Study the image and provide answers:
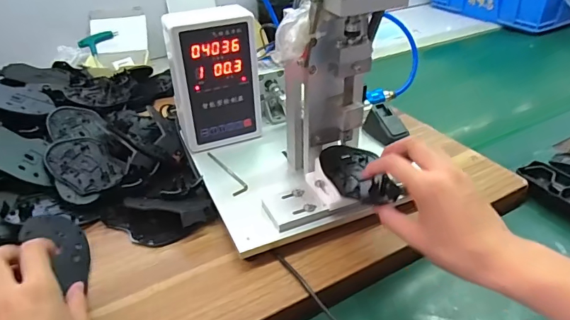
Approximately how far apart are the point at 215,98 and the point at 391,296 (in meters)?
0.331

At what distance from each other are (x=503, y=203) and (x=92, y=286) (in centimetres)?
51.4

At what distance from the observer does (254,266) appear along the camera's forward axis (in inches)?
17.93

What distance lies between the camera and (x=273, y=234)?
463 millimetres

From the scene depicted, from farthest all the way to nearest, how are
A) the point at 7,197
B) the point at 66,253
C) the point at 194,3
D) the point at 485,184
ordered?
the point at 194,3 > the point at 485,184 > the point at 7,197 > the point at 66,253

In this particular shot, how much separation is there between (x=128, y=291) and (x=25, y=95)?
38.8cm

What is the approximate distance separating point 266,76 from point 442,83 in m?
0.970

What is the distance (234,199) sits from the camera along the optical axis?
1.680ft

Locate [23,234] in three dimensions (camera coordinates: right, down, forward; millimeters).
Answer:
(-259, 74, 420)

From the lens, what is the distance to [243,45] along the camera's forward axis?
55.5cm

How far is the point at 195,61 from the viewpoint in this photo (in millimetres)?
541

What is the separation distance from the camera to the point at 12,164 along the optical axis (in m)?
0.522

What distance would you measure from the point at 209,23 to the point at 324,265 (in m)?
0.319

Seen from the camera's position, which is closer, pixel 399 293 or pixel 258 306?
pixel 258 306

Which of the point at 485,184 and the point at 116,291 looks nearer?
the point at 116,291

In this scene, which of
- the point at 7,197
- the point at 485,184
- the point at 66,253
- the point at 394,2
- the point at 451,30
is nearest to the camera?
the point at 394,2

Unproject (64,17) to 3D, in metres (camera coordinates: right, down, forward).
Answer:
(-0.526, -0.340, 1.005)

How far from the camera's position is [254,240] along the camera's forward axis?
18.02 inches

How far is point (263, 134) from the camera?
634 mm

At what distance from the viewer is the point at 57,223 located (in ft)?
1.523

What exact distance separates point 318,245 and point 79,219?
287mm

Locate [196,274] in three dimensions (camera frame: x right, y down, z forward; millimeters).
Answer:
(-93, 120, 445)
